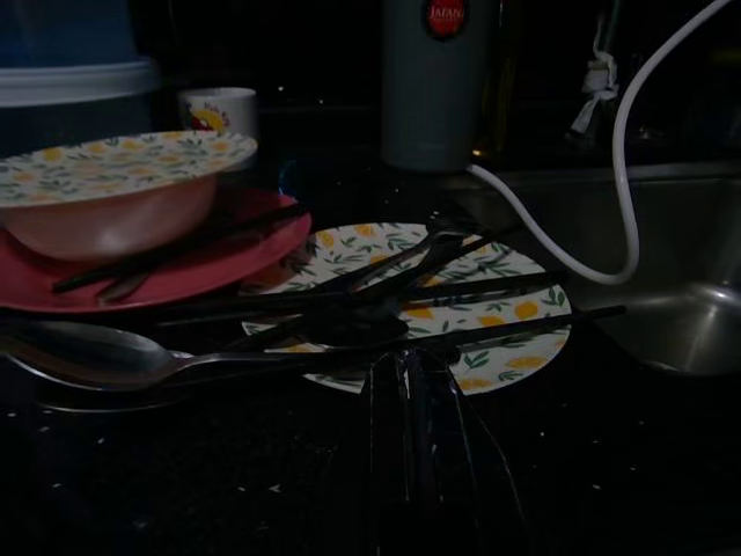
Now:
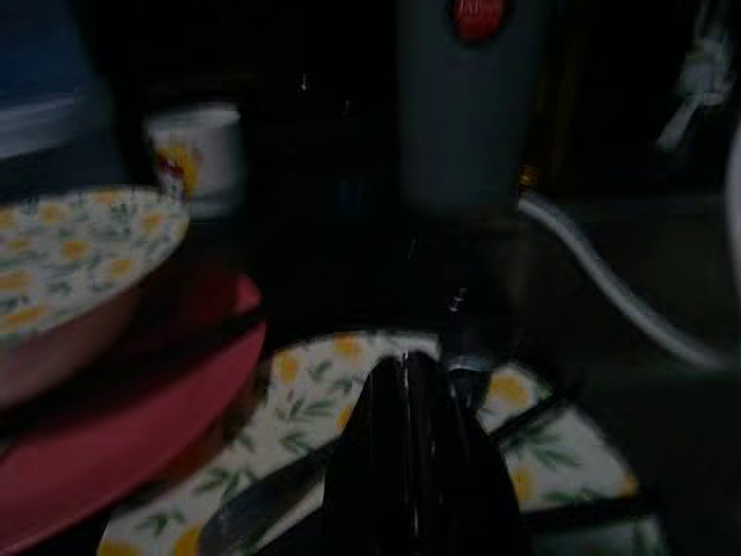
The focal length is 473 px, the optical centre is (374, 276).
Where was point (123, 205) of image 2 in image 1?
[189, 140]
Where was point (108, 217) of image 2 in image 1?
[179, 146]
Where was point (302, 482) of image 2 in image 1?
[354, 282]
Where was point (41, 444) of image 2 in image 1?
[167, 274]
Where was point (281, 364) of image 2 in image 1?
[322, 237]
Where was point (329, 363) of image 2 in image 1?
[354, 238]
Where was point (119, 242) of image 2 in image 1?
[202, 156]
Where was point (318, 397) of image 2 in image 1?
[351, 254]
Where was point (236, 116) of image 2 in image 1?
[254, 92]
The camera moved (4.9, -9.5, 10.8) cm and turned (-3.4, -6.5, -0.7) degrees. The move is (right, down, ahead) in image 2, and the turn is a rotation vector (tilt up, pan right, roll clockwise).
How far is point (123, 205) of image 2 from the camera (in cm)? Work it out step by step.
Match in image 1: (189, 140)
Lens distortion: small
Without the rotation = (189, 140) rotated by (3.4, 6.5, 0.7) degrees = (247, 113)
Parallax in x = 247 - 123 = 124 px
Pixels from centre = 247 - 374 = -127 px
Depth = (focal length × move right - pixels from centre × move ahead) / parallax = (473 × 4.9 - (-127) × 10.8) / 124 = (2317.7 - (-1371.6)) / 124 = 3689.3 / 124 = 29.8 cm
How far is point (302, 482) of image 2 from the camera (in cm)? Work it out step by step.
Match in image 1: (354, 282)
Lens distortion: small
Without the rotation = (354, 282) rotated by (3.4, 6.5, 0.7) degrees = (408, 254)
Parallax in y = 254 - 482 = -228 px
Pixels from centre = 254 - 276 = -22 px
Depth = (focal length × move down - pixels from centre × move ahead) / parallax = (473 × (-9.5) - (-22) × 10.8) / (-228) = (-4493.5 - (-237.6)) / (-228) = -4255.9 / (-228) = 18.7 cm
